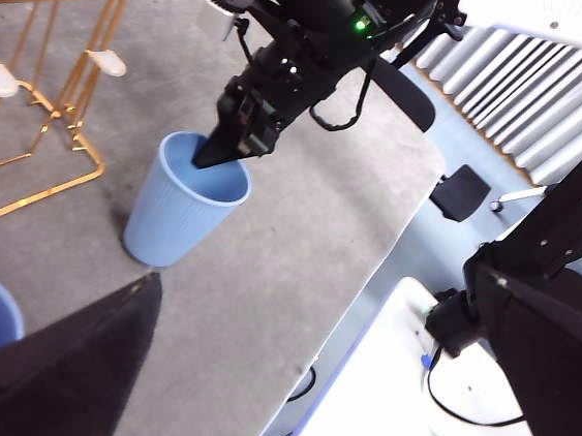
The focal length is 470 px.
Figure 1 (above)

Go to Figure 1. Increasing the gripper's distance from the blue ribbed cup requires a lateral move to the right.
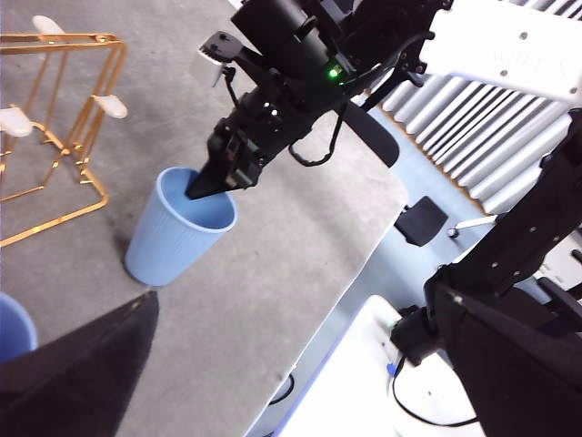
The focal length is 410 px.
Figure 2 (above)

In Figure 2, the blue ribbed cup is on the left.
